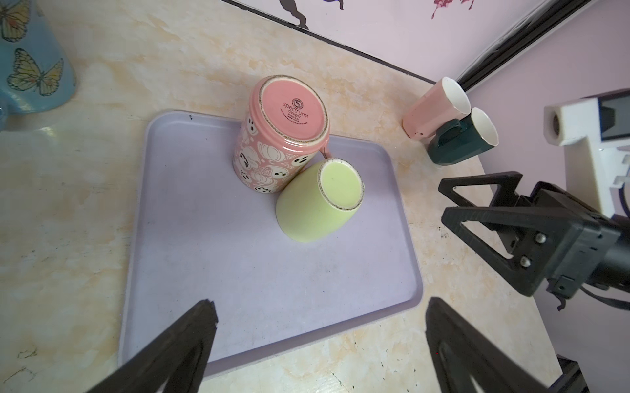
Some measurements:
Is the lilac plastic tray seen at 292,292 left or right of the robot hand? left
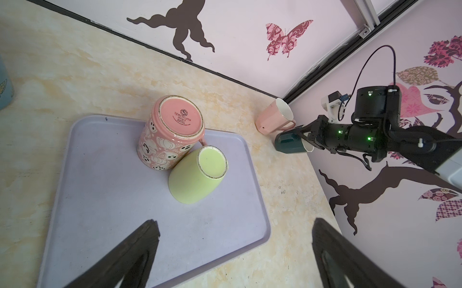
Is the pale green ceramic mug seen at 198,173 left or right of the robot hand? left
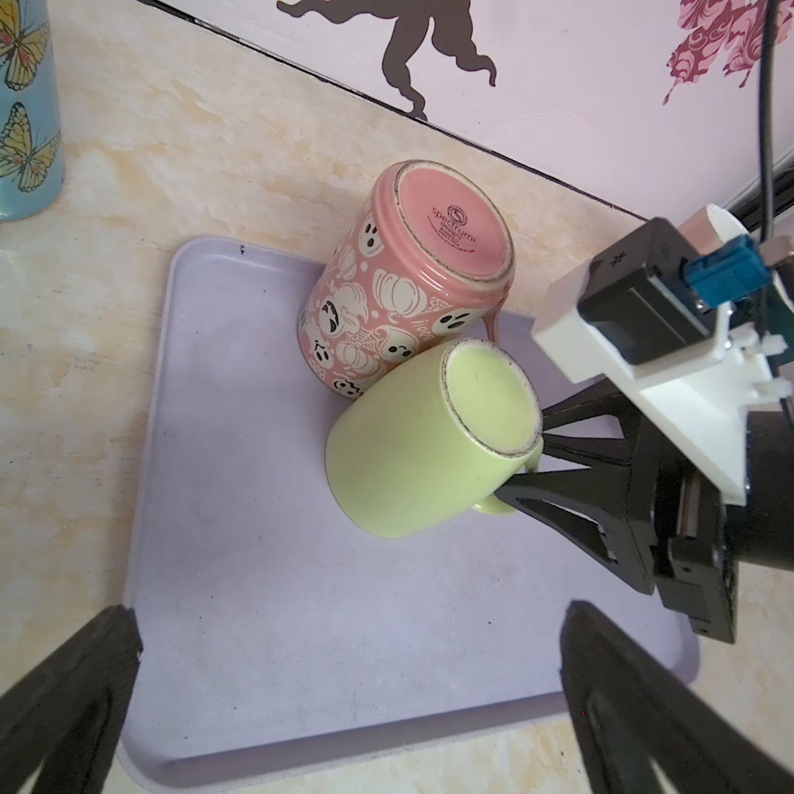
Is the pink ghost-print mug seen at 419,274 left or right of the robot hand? right
